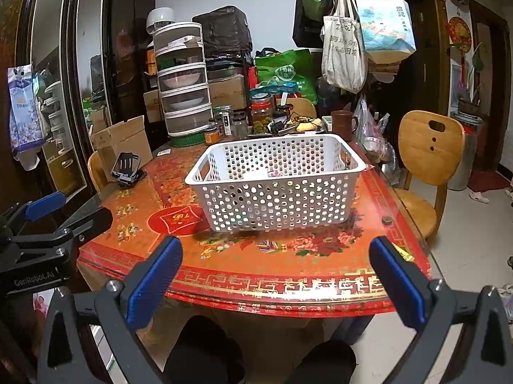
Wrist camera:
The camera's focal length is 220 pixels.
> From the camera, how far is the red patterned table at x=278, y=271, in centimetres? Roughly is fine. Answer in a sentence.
The distance from the camera to the red patterned table at x=278, y=271 is 33 centimetres.
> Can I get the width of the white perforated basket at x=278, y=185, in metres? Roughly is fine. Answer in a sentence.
Edge to edge, the white perforated basket at x=278, y=185 spans 0.28 metres.
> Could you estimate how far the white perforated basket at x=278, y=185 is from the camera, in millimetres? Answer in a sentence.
The range from the camera to the white perforated basket at x=278, y=185 is 347 millimetres.
